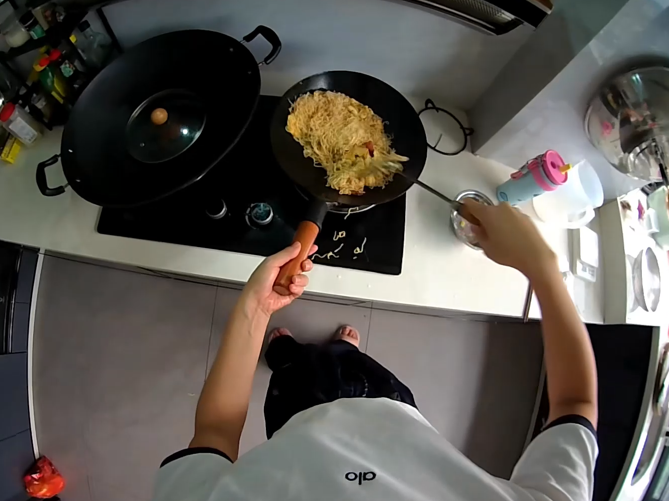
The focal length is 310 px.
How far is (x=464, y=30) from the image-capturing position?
71.6cm

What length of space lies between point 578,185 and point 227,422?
93.2 centimetres

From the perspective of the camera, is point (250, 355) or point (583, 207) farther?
point (583, 207)

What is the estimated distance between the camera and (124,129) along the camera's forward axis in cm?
54.6

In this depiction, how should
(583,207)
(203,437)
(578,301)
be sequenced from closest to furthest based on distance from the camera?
1. (203,437)
2. (583,207)
3. (578,301)

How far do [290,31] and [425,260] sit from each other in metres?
0.68

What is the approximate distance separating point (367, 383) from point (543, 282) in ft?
1.17

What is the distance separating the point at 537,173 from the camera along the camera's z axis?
61.0 cm

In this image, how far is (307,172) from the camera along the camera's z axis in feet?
1.98

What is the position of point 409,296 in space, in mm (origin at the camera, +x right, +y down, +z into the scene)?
(169, 102, 679)

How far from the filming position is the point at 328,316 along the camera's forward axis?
140.1 centimetres

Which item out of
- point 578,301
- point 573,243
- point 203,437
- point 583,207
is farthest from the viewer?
point 578,301

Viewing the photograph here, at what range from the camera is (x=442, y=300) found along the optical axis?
69.3 cm

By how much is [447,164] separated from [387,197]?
301mm

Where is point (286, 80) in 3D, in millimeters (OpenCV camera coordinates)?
(-112, -442, 705)

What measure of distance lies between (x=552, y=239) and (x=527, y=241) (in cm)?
76.7

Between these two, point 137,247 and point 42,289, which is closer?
point 137,247

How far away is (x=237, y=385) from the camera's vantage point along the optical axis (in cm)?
39.3

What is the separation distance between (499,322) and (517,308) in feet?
2.71

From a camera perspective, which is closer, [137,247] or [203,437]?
[203,437]

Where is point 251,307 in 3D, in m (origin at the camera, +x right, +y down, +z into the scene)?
(-0.117, 0.081, 0.426)

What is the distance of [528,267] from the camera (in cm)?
30.2

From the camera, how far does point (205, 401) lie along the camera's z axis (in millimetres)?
371
